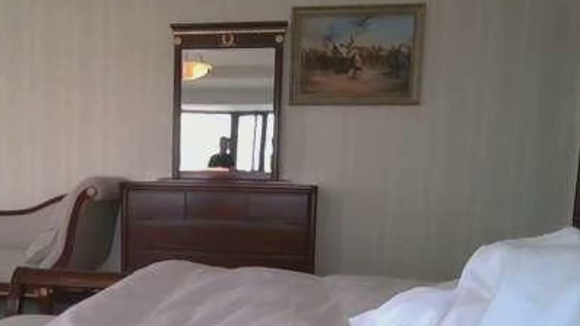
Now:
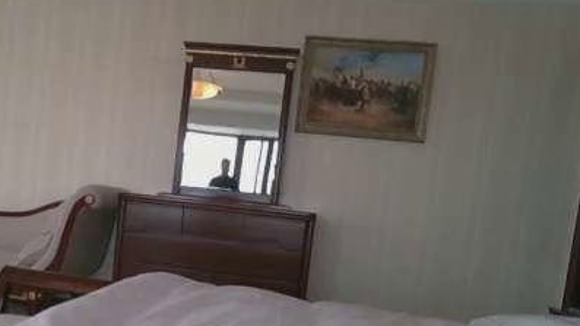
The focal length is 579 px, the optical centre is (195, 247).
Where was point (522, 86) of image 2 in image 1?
[514, 39]
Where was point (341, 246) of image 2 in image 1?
[344, 215]
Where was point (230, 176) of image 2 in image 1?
[227, 153]
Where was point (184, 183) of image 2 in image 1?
[184, 166]
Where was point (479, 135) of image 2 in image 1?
[475, 92]
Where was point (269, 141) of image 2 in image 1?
[263, 115]
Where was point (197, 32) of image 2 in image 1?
[183, 14]
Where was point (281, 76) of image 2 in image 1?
[270, 50]
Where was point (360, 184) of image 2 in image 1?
[358, 153]
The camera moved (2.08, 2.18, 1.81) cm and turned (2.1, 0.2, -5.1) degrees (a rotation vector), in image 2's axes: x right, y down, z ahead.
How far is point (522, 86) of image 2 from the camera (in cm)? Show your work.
In image 1: (514, 39)
Lens distortion: small
Corrected for the turn = (514, 39) rotated by (-2.1, -0.2, 5.1) degrees = (524, 92)
Shift in y = 92 - 86 = 6 px, too small to triangulate
Depth: about 333.0 cm
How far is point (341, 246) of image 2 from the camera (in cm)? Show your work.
In image 1: (344, 215)
Lens distortion: small
Corrected for the turn = (344, 215) rotated by (-2.1, -0.2, 5.1) degrees = (343, 249)
Shift in y = 249 - 246 = 3 px, too small to triangulate
Depth: about 354.9 cm
